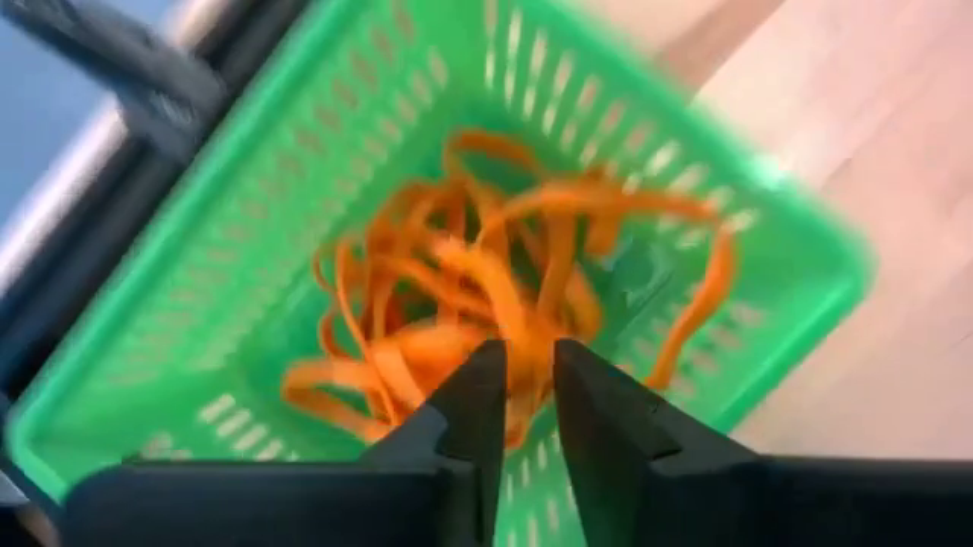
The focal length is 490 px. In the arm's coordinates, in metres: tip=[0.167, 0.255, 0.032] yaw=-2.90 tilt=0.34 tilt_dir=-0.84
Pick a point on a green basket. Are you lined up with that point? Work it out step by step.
Green basket: at (389, 73)
Where the gripper would land: (545, 334)
Gap right in the picture ≈ -0.038 m
Gap up in the picture ≈ 0.070 m
Picture right, in the arm's axes = (cos(yaw), sin(yaw)) = (cos(-2.90), sin(-2.90)) = (-0.971, -0.239)
Picture up, in the arm's axes = (-sin(yaw), cos(yaw)) = (0.239, -0.971)
Move = gap right × picture right + gap up × picture up = -0.038 × (-0.971, -0.239) + 0.070 × (0.239, -0.971) = (0.054, -0.059) m
Target = tip + move = (0.167, 0.255) + (0.054, -0.059) = (0.221, 0.196) m
Distance to move = √(0.054² + (-0.059)²) = 0.080 m
Lined up (within 0.02 m)? 0.080 ≥ 0.02, so no
